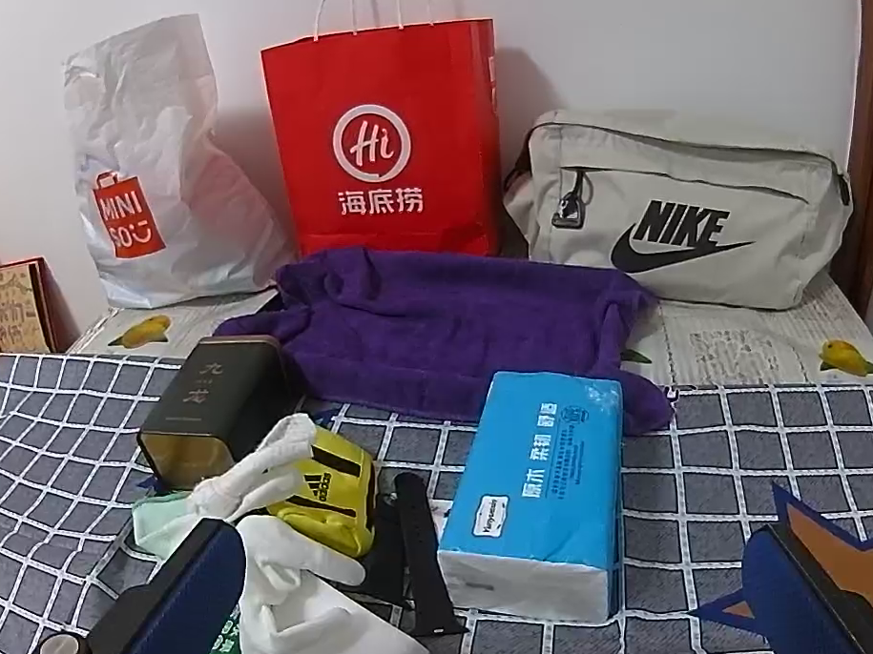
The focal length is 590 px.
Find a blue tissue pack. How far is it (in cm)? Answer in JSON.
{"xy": [531, 526], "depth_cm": 29.3}
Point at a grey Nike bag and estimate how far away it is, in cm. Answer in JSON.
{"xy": [722, 213], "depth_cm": 54.3}
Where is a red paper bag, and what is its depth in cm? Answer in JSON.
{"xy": [384, 118], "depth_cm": 55.8}
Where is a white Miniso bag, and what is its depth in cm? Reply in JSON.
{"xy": [176, 225], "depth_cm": 55.0}
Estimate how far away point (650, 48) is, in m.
0.62
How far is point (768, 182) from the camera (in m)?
0.54
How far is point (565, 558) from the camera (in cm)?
27.9
